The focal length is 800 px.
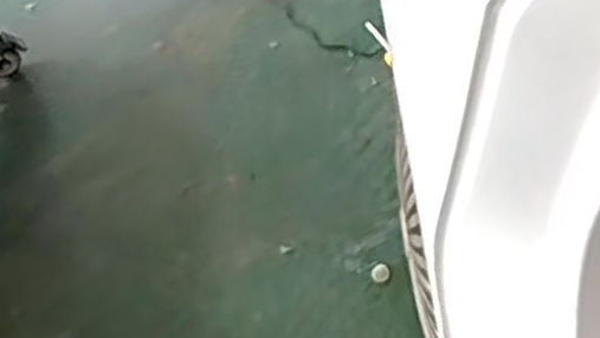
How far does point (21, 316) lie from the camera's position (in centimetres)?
146.1

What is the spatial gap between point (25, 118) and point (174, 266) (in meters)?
0.500

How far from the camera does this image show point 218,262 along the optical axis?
1.484m

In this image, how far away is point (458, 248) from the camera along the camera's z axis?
549 mm

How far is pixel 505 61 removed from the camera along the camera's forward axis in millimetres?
398

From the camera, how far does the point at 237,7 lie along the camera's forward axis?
181.5 centimetres

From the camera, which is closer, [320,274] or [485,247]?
[485,247]

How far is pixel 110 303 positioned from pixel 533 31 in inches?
47.29

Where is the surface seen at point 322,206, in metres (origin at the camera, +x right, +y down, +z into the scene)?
(0.046, 0.070, 1.532)

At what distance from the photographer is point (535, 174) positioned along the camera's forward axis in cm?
45.9

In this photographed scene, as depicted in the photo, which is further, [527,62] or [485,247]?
[485,247]

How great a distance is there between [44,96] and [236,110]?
16.57 inches

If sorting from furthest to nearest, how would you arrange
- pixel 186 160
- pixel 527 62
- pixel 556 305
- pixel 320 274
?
pixel 186 160 → pixel 320 274 → pixel 556 305 → pixel 527 62

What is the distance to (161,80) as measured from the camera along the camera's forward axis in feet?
5.736

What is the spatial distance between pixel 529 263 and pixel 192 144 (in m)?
1.177

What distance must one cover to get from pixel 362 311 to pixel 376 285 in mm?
49

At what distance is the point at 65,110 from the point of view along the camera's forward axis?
1.735 meters

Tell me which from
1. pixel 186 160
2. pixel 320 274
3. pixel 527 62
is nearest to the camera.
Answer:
pixel 527 62

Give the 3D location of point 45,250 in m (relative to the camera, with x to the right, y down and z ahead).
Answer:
(-0.455, 0.145, 1.543)

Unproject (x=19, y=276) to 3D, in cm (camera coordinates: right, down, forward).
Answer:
(-48.9, 18.7, 151.4)

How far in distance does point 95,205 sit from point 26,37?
483 millimetres

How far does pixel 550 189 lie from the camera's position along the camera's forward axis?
1.517 ft
